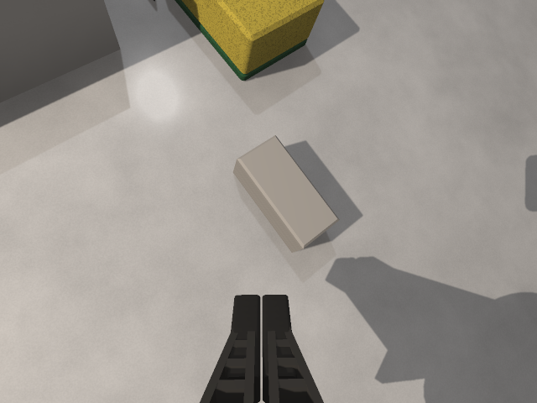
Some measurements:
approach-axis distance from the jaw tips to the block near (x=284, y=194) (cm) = 6.1
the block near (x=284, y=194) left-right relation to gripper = right
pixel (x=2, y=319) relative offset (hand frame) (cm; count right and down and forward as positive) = -12.0, 2.6, 2.2
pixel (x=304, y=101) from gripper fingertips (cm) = 14.3
